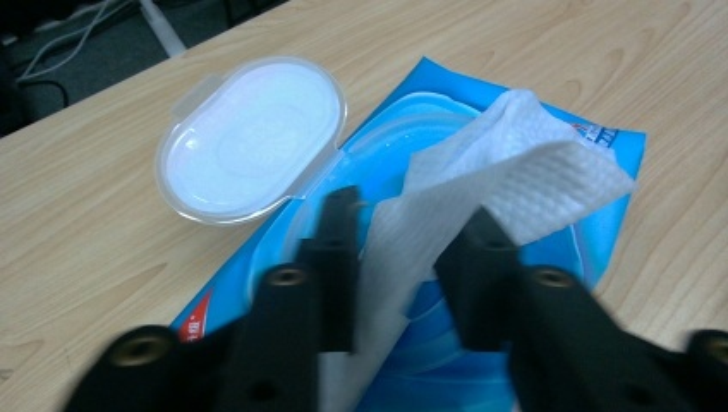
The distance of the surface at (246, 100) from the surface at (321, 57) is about 14.6 centimetres.
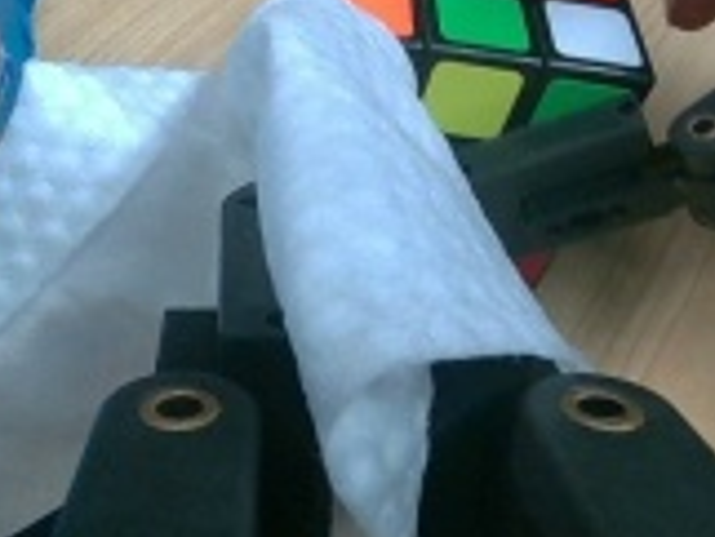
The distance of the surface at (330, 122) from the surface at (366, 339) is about 2.2 centimetres.
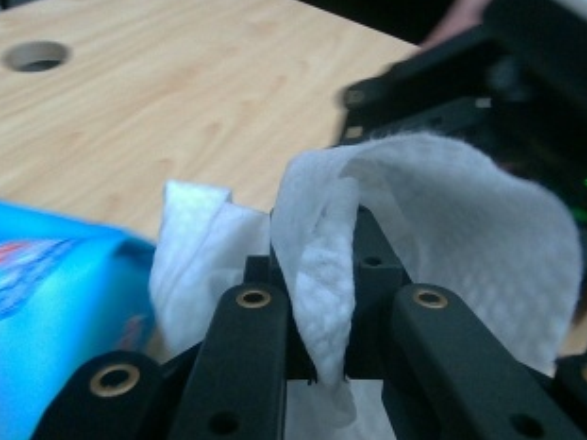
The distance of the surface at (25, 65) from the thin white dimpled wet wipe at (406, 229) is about 35.4 centimetres.
